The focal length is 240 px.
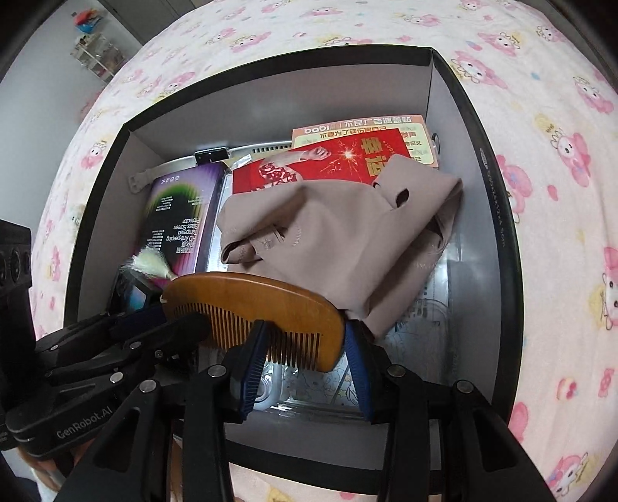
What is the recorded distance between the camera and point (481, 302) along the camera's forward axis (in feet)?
0.283

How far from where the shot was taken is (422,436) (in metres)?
0.046

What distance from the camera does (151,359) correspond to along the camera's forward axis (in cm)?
9.3

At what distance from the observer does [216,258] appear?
169mm

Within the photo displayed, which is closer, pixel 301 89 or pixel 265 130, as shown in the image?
pixel 301 89

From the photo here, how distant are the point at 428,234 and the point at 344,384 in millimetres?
94

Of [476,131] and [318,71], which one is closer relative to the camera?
[476,131]

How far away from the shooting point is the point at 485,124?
2.82 inches

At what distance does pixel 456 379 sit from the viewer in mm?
100

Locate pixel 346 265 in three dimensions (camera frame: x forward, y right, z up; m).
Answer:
(0.117, 0.020, 0.000)

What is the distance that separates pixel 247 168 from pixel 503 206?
175 millimetres

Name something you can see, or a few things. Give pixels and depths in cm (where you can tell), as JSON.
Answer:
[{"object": "beige cloth", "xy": [328, 232], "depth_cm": 12.3}, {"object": "half-moon wooden comb", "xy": [247, 297], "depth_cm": 12.4}, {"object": "pink cartoon-print sheet", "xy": [560, 270]}, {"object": "black box", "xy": [270, 104], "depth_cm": 16.3}]

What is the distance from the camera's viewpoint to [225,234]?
0.470 feet

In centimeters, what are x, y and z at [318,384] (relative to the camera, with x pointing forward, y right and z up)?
(12.2, 0.7, -6.7)

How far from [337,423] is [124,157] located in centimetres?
29.7

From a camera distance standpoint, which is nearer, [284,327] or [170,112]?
[284,327]

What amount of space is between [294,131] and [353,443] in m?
0.218

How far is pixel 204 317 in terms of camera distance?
133mm
